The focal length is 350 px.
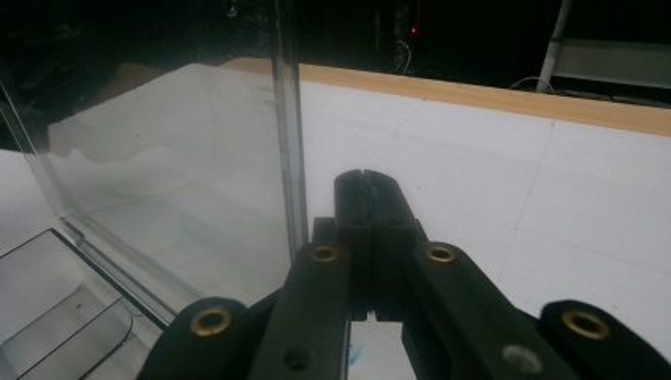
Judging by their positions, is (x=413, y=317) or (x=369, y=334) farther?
(x=369, y=334)

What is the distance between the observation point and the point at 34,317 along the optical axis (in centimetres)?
19.5

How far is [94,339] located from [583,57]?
1655 millimetres

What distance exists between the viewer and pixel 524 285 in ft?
0.58

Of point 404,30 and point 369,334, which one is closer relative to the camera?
point 369,334

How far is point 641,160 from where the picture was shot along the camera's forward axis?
248mm

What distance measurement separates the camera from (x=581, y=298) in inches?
6.66

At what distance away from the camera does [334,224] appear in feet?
0.28

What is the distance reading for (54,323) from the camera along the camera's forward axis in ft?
0.62

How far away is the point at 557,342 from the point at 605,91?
1688 millimetres

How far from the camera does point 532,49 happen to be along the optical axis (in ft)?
4.41

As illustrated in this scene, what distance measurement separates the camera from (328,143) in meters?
0.31

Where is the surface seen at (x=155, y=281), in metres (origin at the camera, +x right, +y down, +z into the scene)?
(-0.109, 0.056, 0.209)

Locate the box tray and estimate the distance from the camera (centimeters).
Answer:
(72,317), 19.2 centimeters

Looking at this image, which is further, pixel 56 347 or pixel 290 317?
pixel 56 347

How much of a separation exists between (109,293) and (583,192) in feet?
1.00

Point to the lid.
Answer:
(287,119)

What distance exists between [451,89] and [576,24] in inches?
48.40

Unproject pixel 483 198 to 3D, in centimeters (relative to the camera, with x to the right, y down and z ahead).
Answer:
(10.1, 0.6, 23.3)
